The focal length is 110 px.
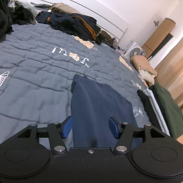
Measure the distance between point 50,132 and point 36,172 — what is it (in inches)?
1.70

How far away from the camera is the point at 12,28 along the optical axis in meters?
0.331

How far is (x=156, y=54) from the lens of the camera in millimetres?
1673

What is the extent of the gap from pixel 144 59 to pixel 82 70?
1.609 meters

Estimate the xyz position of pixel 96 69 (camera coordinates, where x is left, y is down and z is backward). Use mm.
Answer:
(-27, -110, -533)

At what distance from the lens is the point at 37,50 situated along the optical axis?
1.126 feet

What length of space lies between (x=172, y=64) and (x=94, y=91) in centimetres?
169.9

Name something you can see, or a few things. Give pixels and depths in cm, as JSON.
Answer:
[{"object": "narrow strip", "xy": [98, 106], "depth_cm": 27.7}, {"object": "grey quilted bed", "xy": [21, 87], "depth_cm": 21.5}]

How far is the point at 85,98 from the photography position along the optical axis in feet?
0.883

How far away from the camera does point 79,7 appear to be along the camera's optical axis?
48.53 inches

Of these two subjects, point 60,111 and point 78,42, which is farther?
point 78,42

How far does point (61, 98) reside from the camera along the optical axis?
0.882 ft

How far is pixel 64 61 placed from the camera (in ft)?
1.336

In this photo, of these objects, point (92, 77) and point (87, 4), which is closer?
point (92, 77)

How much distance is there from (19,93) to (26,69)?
0.090 m

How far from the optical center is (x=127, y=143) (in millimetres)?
63

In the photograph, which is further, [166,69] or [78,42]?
[166,69]

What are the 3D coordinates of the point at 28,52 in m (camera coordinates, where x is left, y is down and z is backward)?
(0.226, -0.140, -0.307)
